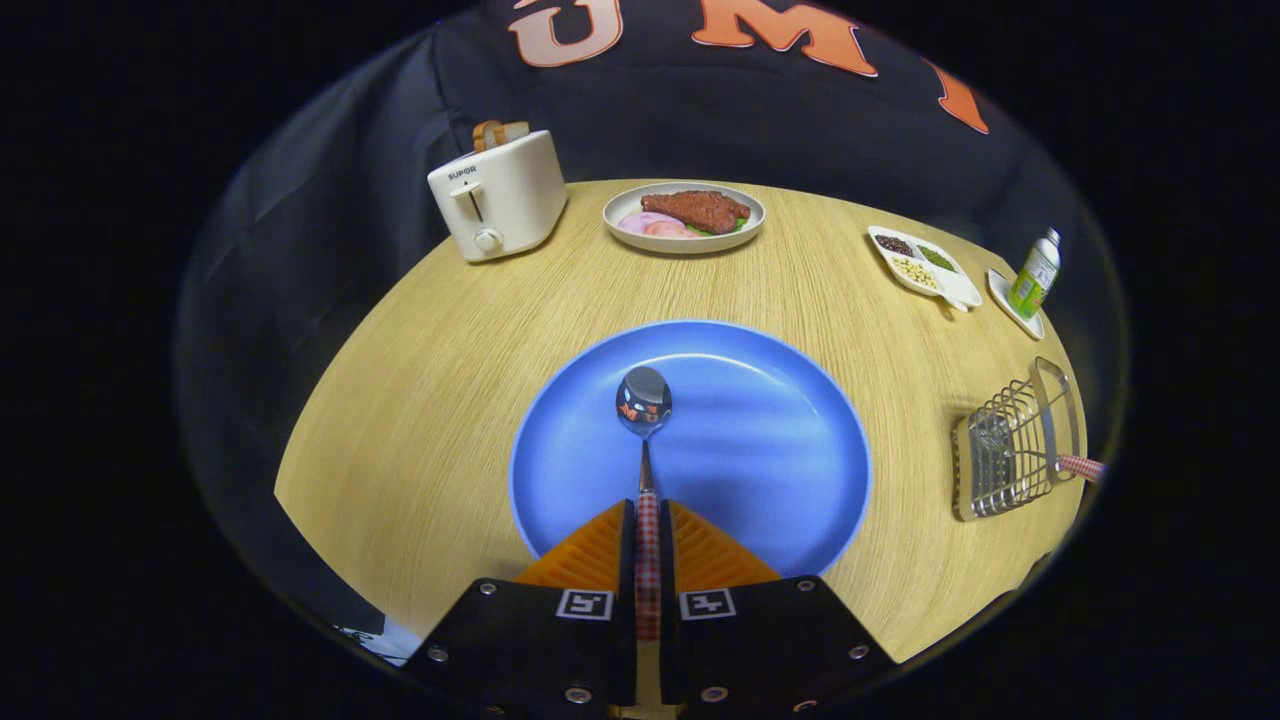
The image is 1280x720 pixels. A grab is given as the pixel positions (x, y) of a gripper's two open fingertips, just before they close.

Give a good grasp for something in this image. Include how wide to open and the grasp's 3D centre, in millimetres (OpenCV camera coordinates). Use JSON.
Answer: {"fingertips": [[607, 396], [682, 428]], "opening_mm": 57, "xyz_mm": [-4, 28, 208]}

